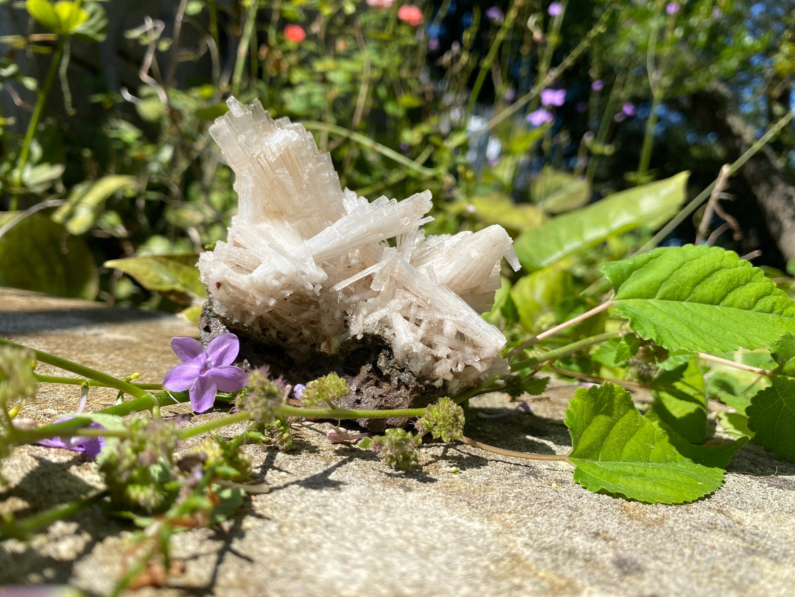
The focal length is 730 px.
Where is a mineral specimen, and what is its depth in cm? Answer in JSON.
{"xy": [346, 274], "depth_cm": 15.0}
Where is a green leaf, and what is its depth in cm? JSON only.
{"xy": [601, 221], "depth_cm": 26.1}
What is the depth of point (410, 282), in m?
0.145
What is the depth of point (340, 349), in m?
0.150
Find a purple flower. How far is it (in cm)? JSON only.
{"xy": [205, 369], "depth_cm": 14.5}
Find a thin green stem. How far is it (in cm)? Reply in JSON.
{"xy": [38, 110], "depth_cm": 27.5}
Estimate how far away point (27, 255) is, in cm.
28.1
